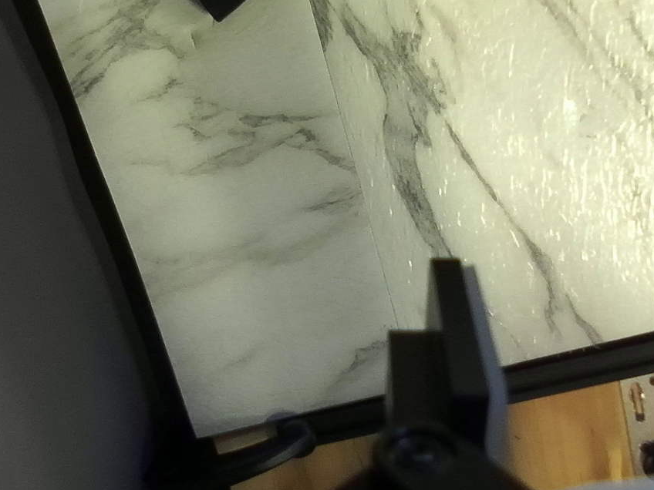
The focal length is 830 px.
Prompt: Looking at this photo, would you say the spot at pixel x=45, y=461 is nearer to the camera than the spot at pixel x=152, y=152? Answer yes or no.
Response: yes

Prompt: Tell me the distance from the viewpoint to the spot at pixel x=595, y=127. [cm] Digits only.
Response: 51.7

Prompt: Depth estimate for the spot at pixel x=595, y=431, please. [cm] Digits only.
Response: 57.3

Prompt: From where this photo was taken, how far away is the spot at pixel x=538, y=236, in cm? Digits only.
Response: 53.7

